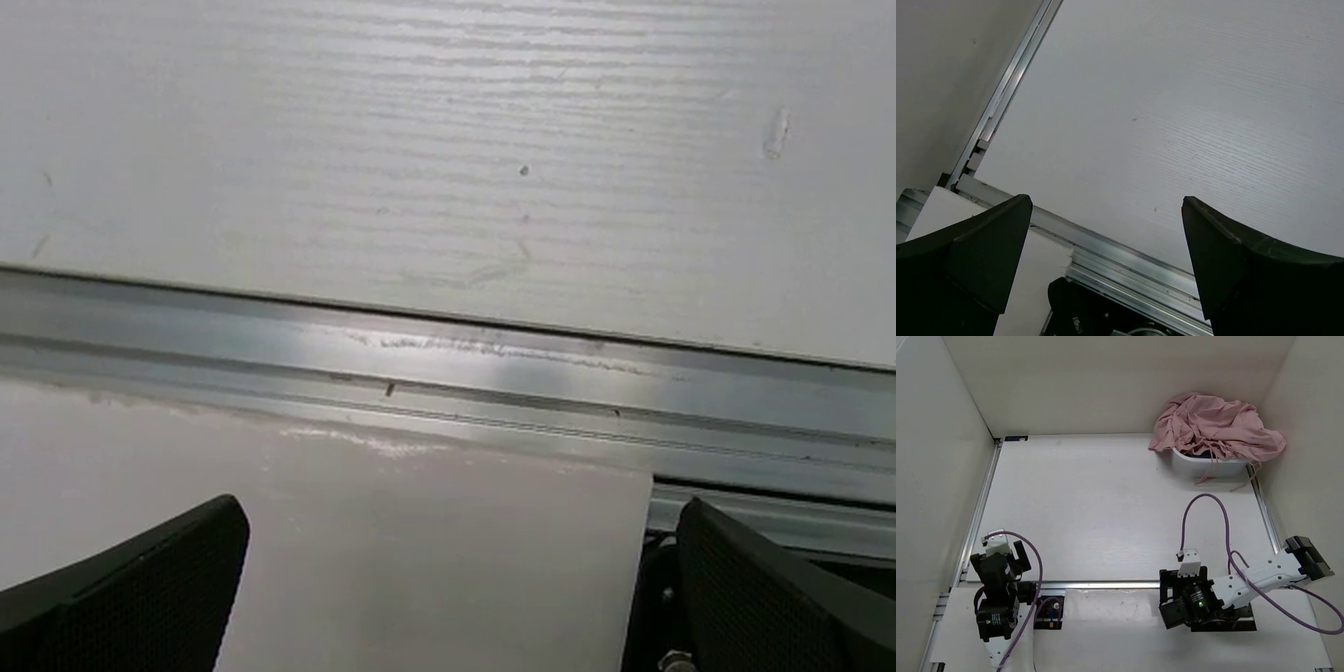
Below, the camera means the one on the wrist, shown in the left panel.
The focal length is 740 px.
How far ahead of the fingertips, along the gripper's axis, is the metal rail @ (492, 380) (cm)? 6.0 cm
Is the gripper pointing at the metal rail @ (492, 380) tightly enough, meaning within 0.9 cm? no
